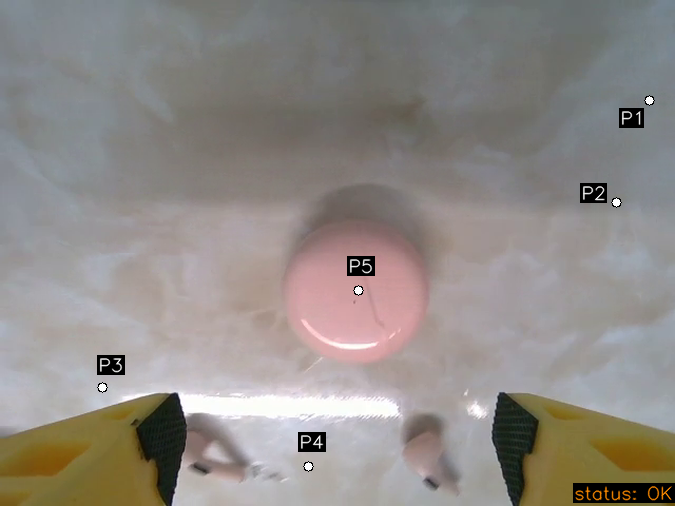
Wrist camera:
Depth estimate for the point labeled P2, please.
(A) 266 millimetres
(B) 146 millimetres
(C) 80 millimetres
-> B
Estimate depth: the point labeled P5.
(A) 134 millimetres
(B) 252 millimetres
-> A
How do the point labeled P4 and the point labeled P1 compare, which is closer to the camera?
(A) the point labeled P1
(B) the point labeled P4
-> A
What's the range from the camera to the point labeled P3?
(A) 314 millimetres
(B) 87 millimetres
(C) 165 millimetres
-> C
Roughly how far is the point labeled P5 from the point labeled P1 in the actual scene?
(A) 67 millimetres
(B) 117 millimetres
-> B
